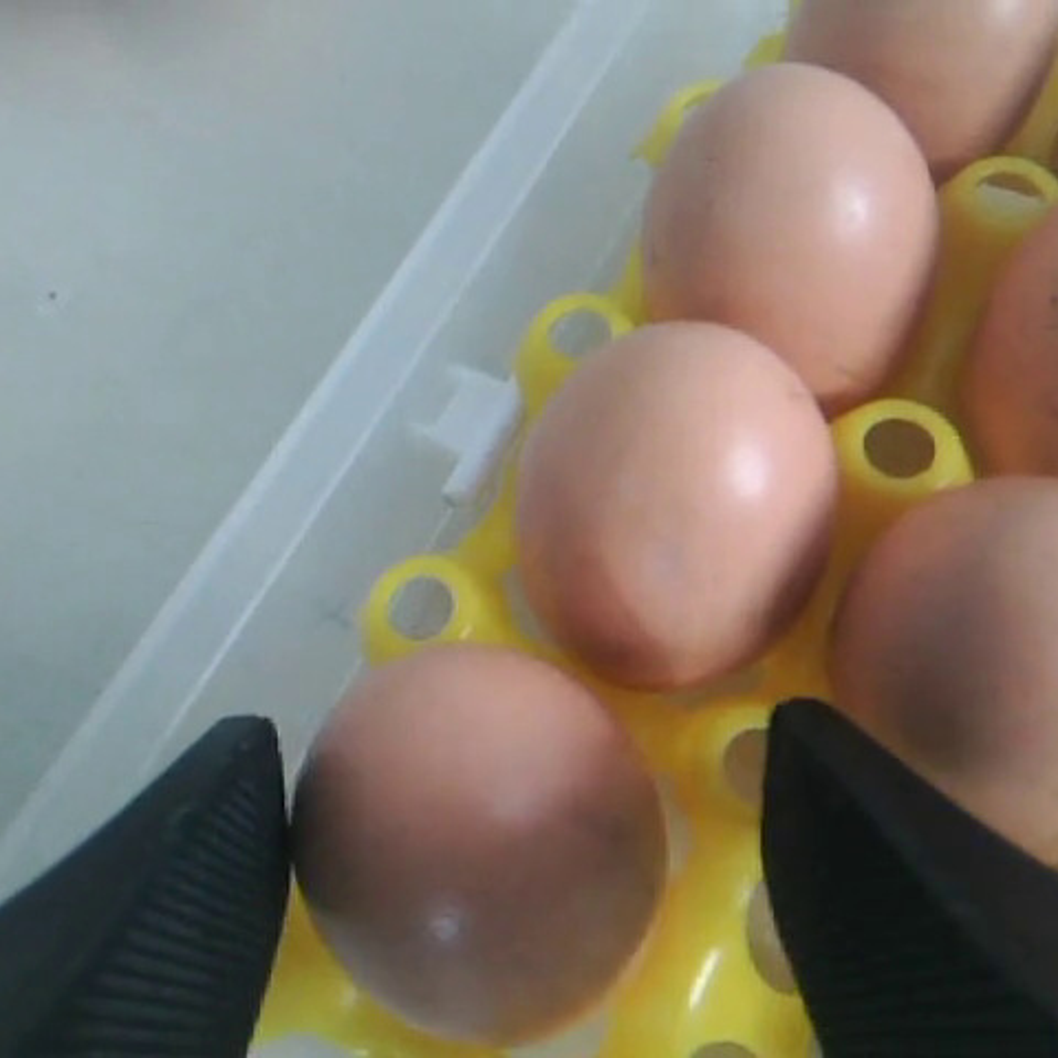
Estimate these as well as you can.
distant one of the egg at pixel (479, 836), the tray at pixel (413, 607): The tray
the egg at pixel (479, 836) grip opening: 4.1 cm
